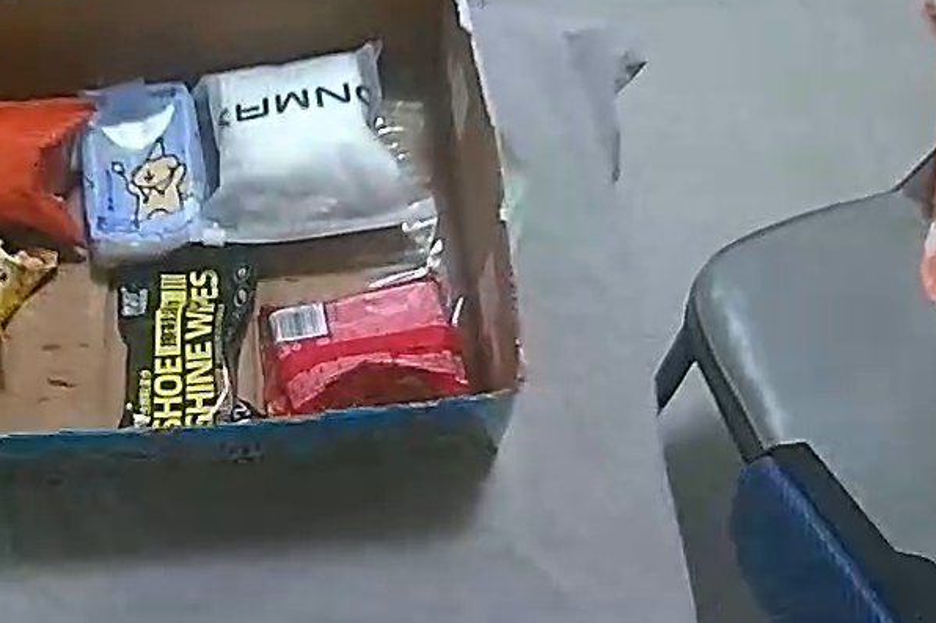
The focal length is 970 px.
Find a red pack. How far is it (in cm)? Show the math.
Pixel: (360, 347)
Endpoints: (260, 358), (460, 331)
Apparent size = √((460 − 260)² + (358 − 331)²) = 202 px
Real size ≈ 10.2 cm
Depth = focal length × real size ÷ apparent size = 970 × 10.2 ÷ 202 = 49.0 cm
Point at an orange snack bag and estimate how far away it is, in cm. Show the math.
Pixel: (18, 167)
Endpoints: (17, 233), (24, 100)
Apparent size = √((24 − 17)² + (233 − 100)²) = 133 px
Real size ≈ 7.5 cm
Depth = focal length × real size ÷ apparent size = 970 × 7.5 ÷ 133 = 54.7 cm
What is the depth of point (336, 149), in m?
0.50
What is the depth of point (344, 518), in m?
0.46
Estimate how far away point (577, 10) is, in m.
1.58
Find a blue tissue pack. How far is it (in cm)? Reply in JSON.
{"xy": [149, 189], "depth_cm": 53.9}
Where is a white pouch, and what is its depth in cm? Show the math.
Pixel: (303, 134)
Endpoints: (288, 62), (320, 237)
Apparent size = √((320 − 288)² + (237 − 62)²) = 178 px
Real size ≈ 9.7 cm
Depth = focal length × real size ÷ apparent size = 970 × 9.7 ÷ 178 = 52.9 cm
